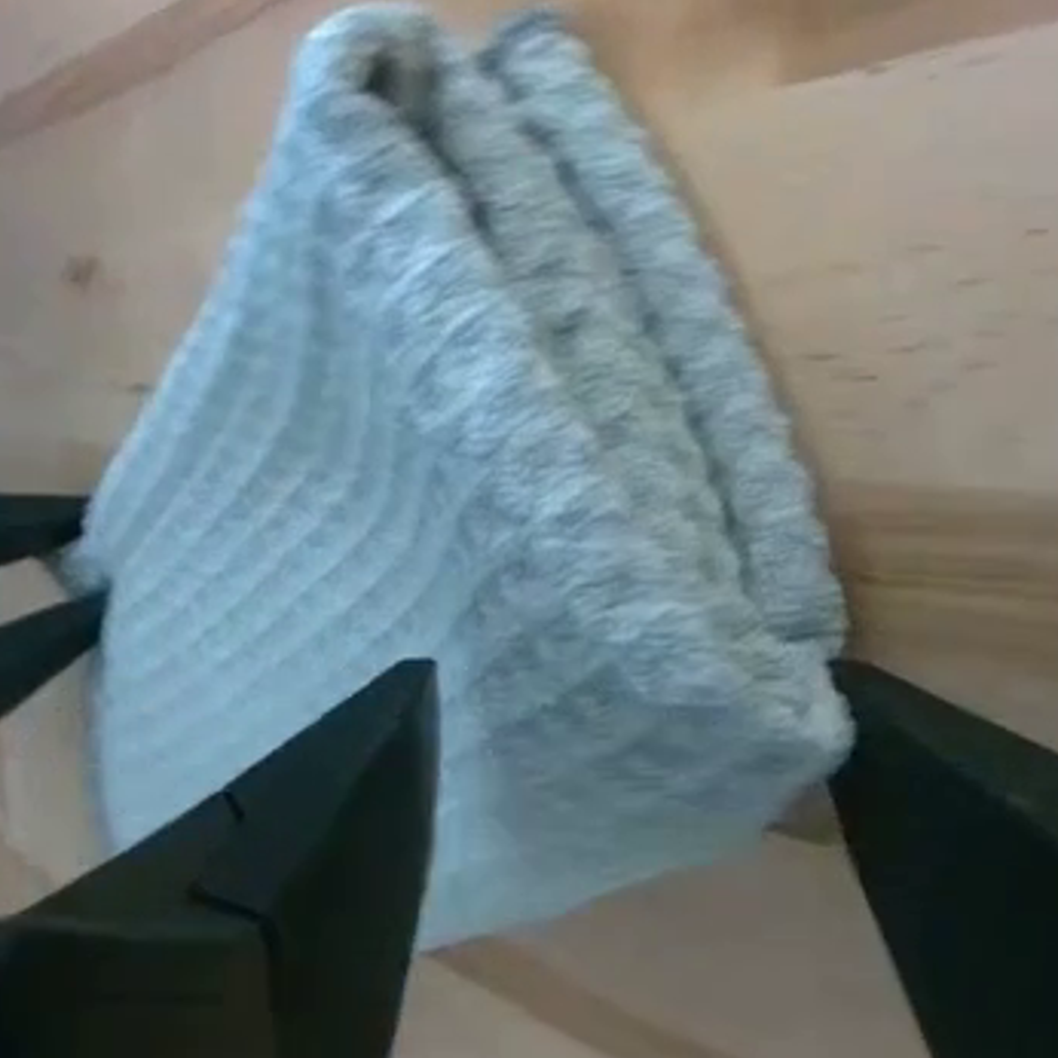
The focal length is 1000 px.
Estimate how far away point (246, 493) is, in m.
0.166
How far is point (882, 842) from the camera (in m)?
0.092
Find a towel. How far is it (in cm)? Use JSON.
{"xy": [454, 469], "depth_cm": 11.3}
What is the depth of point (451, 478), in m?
0.116
